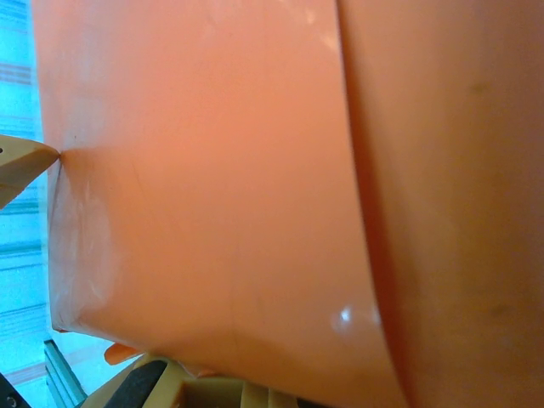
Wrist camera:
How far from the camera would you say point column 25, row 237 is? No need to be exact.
~57 cm
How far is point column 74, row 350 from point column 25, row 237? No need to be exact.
~25 cm
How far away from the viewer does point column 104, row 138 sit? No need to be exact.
~9 cm
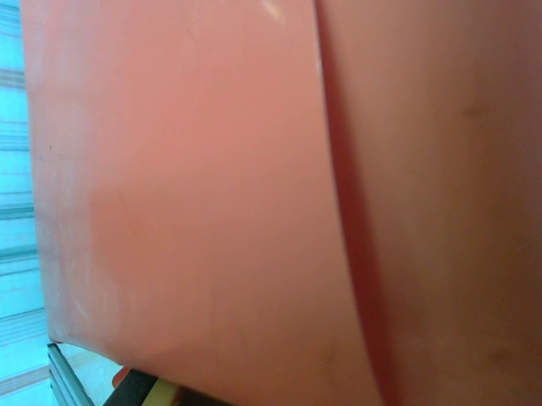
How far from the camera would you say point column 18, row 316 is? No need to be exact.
~58 cm
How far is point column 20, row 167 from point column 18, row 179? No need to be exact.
~2 cm
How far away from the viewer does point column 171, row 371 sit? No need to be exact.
~6 cm
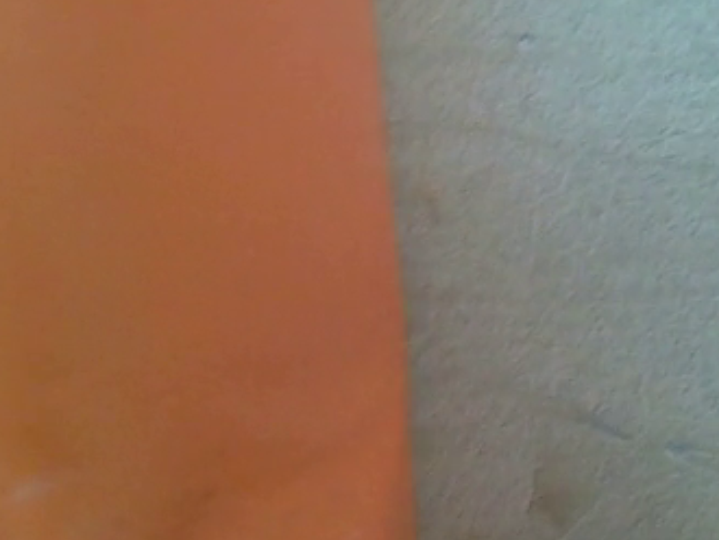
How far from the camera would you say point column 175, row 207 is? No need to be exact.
~12 cm
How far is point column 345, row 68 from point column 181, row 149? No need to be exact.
~3 cm
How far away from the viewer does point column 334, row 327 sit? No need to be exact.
~11 cm
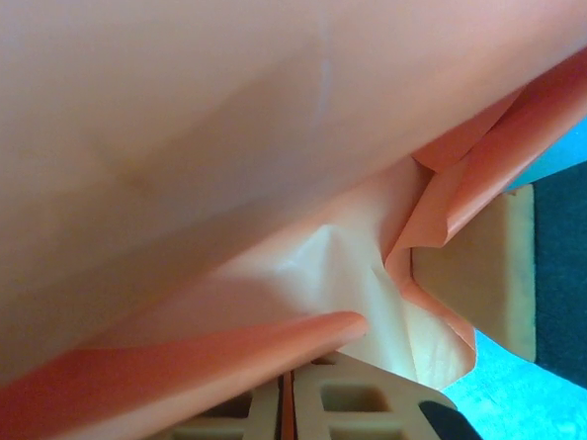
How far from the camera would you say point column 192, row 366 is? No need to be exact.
~7 cm
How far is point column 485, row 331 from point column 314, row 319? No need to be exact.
~4 cm
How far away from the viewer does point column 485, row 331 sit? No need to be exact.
~9 cm
